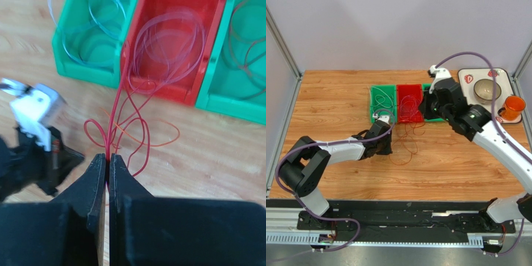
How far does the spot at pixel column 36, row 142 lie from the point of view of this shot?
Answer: about 11.6in
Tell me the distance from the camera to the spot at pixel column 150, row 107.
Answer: about 16.4in
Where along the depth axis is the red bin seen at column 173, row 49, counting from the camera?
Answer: about 16.5in
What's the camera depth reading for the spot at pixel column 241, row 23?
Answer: about 16.0in
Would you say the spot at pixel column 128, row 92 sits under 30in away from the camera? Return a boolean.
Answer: true
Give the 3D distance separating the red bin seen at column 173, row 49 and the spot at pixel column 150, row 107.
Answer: about 4.3in
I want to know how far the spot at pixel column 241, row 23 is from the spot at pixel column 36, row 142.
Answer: about 14.6in
